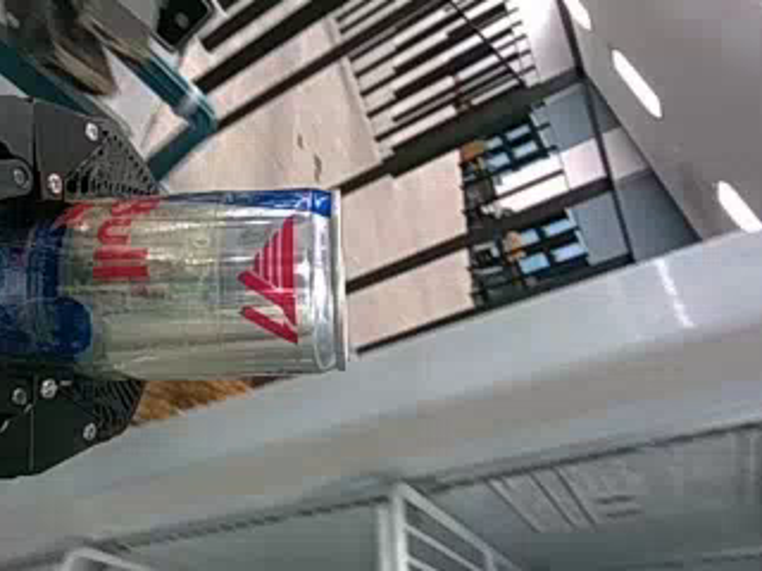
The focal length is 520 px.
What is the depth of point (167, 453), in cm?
31.9
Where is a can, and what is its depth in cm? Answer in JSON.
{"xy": [179, 286], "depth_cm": 12.9}
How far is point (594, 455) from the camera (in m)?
0.278
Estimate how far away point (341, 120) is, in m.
2.539
